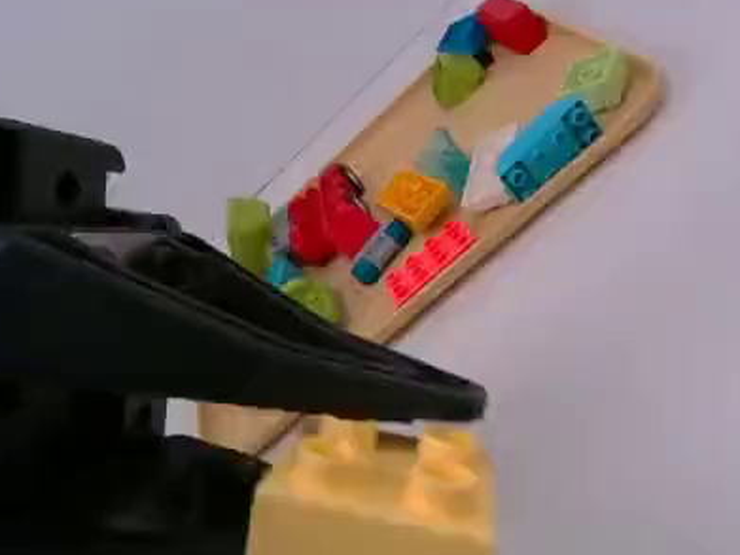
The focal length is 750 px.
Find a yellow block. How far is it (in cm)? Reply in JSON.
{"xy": [415, 199], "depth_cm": 49.4}
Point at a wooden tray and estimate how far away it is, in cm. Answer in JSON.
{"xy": [521, 86], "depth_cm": 53.4}
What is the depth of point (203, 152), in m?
0.758
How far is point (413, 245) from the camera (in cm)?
50.4
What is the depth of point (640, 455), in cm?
30.0
